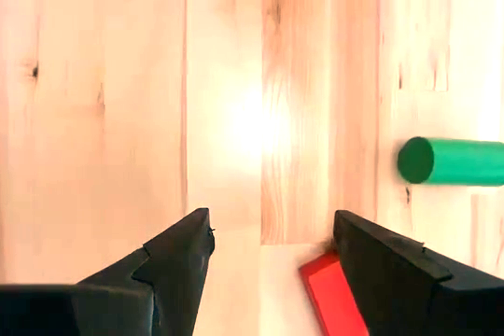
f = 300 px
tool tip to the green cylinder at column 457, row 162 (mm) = 133
